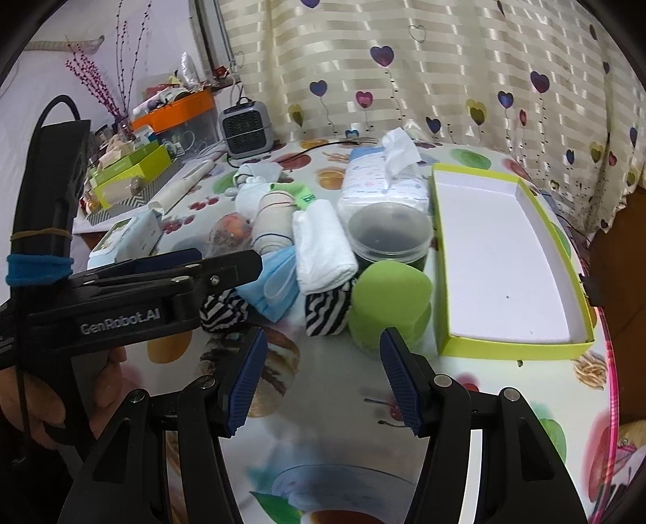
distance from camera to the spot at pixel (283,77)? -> about 520 millimetres
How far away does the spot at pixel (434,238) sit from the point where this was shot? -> about 253 millimetres
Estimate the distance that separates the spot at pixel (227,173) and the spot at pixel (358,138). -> about 308 millimetres
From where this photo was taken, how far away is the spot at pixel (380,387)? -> about 163 millimetres
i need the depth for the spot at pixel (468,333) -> about 173 millimetres
